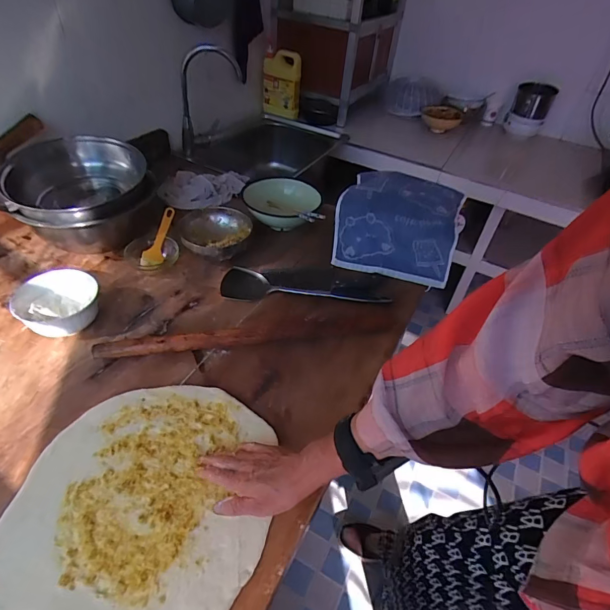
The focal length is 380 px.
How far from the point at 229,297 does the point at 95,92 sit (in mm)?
662

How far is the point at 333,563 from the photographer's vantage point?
103.6 centimetres

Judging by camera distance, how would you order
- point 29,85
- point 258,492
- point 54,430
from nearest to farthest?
1. point 258,492
2. point 54,430
3. point 29,85

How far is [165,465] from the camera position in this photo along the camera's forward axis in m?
0.514

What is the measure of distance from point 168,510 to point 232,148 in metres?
1.310

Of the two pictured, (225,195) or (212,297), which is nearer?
(212,297)

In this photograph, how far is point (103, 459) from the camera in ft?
1.682

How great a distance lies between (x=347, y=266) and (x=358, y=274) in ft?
0.111

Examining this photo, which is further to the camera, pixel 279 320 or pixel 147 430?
pixel 279 320

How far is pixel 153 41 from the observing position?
911 millimetres

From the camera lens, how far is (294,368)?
63.6 cm

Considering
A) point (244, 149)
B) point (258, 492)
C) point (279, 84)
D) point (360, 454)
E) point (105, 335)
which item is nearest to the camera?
point (360, 454)

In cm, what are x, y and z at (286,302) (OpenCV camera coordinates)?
(-3.6, -0.5, 74.1)

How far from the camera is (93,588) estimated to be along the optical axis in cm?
41.7

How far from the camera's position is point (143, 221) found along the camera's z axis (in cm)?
84.9

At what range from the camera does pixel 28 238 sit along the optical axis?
82.4 centimetres

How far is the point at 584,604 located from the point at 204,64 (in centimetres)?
125.2

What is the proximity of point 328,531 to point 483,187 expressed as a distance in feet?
3.846

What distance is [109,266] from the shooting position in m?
0.780

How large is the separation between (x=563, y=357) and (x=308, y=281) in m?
0.586

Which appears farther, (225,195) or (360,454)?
(225,195)

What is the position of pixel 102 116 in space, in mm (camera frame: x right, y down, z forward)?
(-513, -479, 977)

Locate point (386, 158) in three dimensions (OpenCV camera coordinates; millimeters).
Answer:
(285, -512, 1341)
